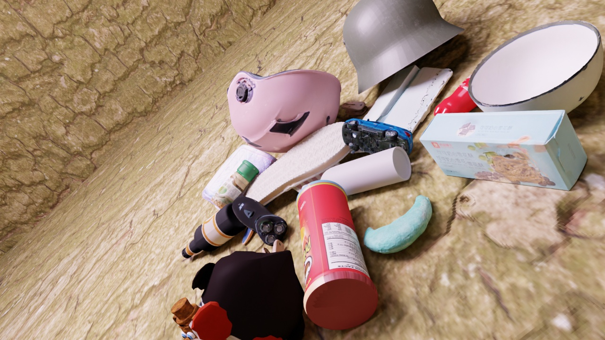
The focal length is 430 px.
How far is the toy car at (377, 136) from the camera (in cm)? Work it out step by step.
Opposite edges: (342, 133), (413, 142)
Real span ~ 11.5 cm
Span in pixels = sqrt((413 - 342)**2 + (142 - 133)**2) = 72 px
Distance = focal length * real span / span in pixels = 430 * 11.5 / 72 = 68.7 cm
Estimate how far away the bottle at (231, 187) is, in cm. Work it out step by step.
Opposite edges: (253, 164), (216, 206)
Real span ~ 11.4 cm
Span in pixels = sqrt((253 - 216)**2 + (206 - 164)**2) = 56 px
Distance = focal length * real span / span in pixels = 430 * 11.4 / 56 = 87.5 cm
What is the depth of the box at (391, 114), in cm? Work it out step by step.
Opposite edges: (345, 143), (452, 71)
Real span ~ 23.0 cm
Span in pixels = sqrt((452 - 345)**2 + (143 - 71)**2) = 129 px
Distance = focal length * real span / span in pixels = 430 * 23.0 / 129 = 76.7 cm
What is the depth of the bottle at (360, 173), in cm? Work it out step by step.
Opposite edges: (320, 180), (408, 156)
Real span ~ 14.7 cm
Span in pixels = sqrt((408 - 320)**2 + (180 - 156)**2) = 91 px
Distance = focal length * real span / span in pixels = 430 * 14.7 / 91 = 69.5 cm
